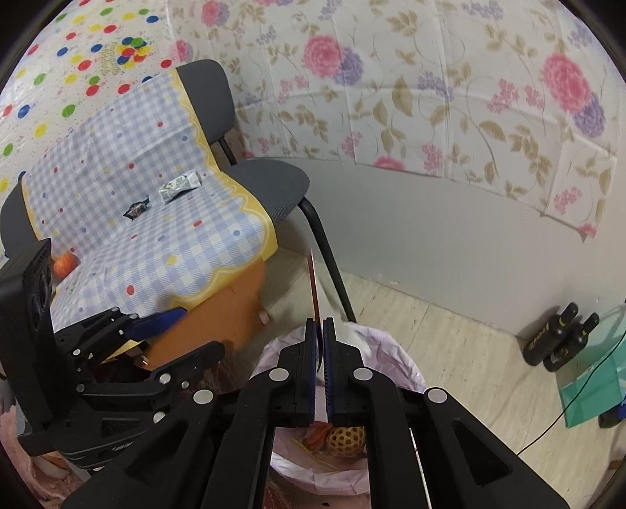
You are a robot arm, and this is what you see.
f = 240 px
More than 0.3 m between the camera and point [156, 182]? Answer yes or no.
yes

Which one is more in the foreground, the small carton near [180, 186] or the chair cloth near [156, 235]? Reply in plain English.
Of the small carton near [180, 186] and the chair cloth near [156, 235], the camera is closer to the chair cloth.

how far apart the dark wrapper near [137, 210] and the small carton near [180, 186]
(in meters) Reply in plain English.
Taking depth into account, the dark wrapper near [137, 210] and the small carton near [180, 186] are 0.136 m apart.

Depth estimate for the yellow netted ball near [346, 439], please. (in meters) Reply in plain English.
The yellow netted ball near [346, 439] has a depth from the camera of 0.368 m.

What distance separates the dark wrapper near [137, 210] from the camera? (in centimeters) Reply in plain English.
From the viewpoint of this photo, the dark wrapper near [137, 210] is 47.2 cm away.

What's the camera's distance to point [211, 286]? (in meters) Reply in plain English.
The range from the camera to point [211, 286] is 0.309 m.

